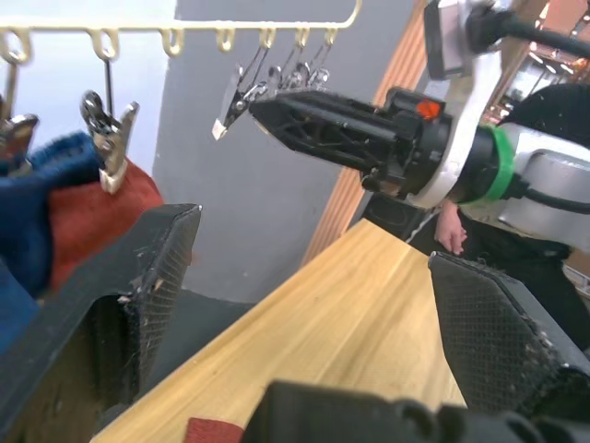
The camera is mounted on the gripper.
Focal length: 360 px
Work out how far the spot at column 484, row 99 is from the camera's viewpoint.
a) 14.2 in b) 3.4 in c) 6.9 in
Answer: c) 6.9 in
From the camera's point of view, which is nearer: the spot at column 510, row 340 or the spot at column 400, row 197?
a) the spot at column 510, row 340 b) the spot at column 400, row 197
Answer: a) the spot at column 510, row 340
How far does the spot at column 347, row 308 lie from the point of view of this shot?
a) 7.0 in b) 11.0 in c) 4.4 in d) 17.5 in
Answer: d) 17.5 in
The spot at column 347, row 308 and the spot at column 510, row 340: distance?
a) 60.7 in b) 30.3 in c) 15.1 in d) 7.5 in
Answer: c) 15.1 in
